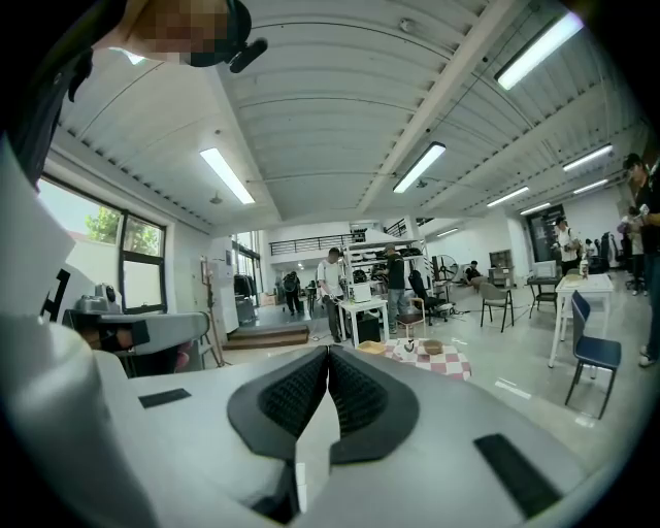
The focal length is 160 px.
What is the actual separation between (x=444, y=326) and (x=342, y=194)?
3.303 m

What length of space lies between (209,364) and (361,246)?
3.631m

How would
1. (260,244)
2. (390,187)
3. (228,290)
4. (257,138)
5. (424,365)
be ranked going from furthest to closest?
(260,244) > (228,290) > (390,187) > (257,138) > (424,365)

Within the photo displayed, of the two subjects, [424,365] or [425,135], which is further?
[425,135]

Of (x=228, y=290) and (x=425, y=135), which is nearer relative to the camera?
(x=425, y=135)

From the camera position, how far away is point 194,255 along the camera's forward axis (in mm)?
2662

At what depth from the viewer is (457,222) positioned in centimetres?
450.1

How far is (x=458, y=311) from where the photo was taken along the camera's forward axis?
9.652ft

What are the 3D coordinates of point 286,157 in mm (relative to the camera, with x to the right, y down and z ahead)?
(-617, -1479, 1830)

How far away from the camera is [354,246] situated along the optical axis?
10.763 ft

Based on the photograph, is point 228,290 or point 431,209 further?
point 431,209

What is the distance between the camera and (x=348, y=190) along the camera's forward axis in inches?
113.98

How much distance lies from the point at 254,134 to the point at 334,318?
2.943 meters

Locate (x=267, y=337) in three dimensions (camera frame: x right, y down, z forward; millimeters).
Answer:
(-1318, 1493, 2919)

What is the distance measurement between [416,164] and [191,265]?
148.98 inches

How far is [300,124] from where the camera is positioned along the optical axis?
1.351 meters

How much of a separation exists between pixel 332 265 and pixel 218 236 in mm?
2997

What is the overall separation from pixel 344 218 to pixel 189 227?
138.25 inches

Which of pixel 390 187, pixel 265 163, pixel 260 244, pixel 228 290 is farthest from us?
pixel 260 244

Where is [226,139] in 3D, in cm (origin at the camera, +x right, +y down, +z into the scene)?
(-119.6, -143.5, 128.0)

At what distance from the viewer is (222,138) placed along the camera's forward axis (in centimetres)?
124.5

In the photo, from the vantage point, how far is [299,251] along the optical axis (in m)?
5.221

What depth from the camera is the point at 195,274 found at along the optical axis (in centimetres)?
217.6
